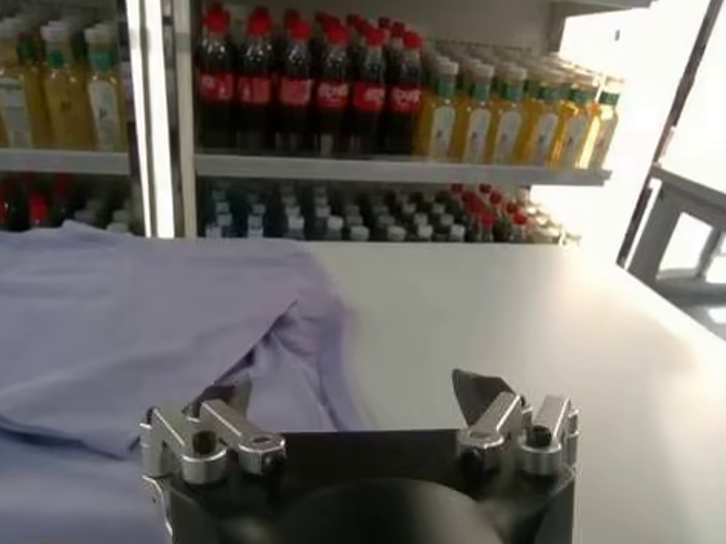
[request] Checking: how far is the T-shirt at (77, 341) from my camera right now? Tell me briefly.
[reply] The T-shirt at (77, 341) sits about 31.2 cm away.
[request] Checking: how far is the surface at (539, 36) from my camera right now? Tell me briefly.
[reply] The surface at (539, 36) sits about 133.1 cm away.
[request] Checking: how far is the surface at (53, 137) from my camera right now? Tell me briefly.
[reply] The surface at (53, 137) sits about 88.6 cm away.
[request] Checking: how far is the surface at (329, 169) from my camera right now? Tell me briefly.
[reply] The surface at (329, 169) sits about 98.2 cm away.
[request] Checking: how far is the surface at (65, 162) from my camera right now? Tell me briefly.
[reply] The surface at (65, 162) sits about 86.8 cm away.
[request] Checking: how far is the surface at (313, 202) from my camera right now? Tell me briefly.
[reply] The surface at (313, 202) sits about 115.2 cm away.
[request] Give the depth of the surface at (394, 364) relative to the camera. Tell me briefly.
[reply] Roughly 33.3 cm.
[request] Say the depth of the surface at (163, 329). Tell me briefly.
[reply] Roughly 33.4 cm.
